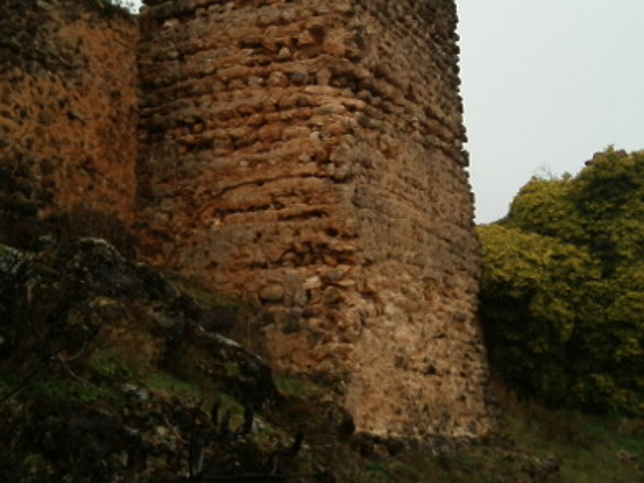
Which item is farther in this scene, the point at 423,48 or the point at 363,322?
the point at 423,48

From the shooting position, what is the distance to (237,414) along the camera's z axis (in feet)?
20.4

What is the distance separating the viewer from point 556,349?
1278cm

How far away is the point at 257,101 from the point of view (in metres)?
9.22

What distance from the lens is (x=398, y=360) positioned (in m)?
8.98

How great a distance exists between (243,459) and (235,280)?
3401 mm

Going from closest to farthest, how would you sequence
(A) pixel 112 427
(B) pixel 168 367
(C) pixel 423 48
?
(A) pixel 112 427, (B) pixel 168 367, (C) pixel 423 48

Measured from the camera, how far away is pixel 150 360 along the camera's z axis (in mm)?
6228

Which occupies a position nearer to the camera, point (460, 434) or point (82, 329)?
point (82, 329)

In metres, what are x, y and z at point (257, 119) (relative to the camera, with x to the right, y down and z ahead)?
(-0.62, -1.18, 9.17)

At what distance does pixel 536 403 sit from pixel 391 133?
15.7 ft

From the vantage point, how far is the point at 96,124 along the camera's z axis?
30.5ft

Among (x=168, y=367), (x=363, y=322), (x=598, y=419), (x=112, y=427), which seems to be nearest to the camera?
(x=112, y=427)

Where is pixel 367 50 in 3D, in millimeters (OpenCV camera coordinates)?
(451, -1906, 9385)

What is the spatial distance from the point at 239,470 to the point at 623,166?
1149 cm

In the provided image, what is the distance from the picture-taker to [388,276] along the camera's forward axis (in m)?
9.08

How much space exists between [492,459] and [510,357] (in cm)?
331

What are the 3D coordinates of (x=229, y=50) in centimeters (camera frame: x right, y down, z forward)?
(-93, -192, 951)

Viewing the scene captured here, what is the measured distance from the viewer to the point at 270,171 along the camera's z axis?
8.96m

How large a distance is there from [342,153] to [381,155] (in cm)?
76

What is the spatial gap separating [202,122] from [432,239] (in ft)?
9.04

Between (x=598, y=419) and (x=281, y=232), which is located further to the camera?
(x=598, y=419)

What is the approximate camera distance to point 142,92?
9941 millimetres
